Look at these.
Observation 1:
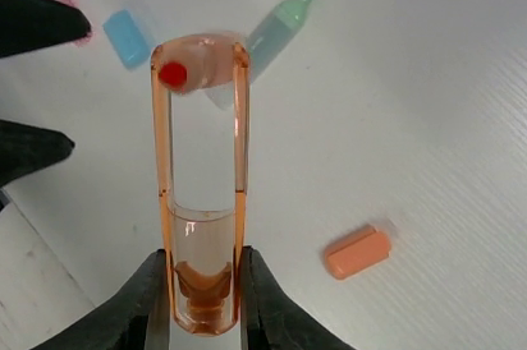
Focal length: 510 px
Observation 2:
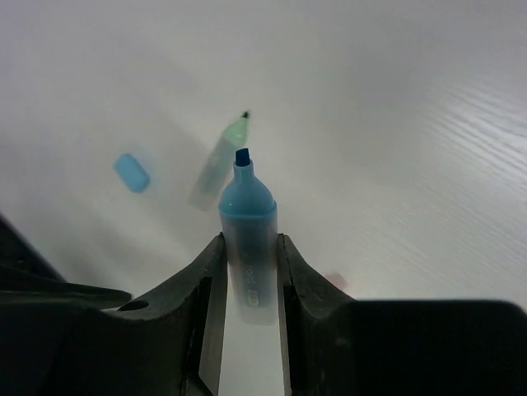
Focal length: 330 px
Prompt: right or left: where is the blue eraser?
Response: Left

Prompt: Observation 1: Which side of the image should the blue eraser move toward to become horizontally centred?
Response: Right

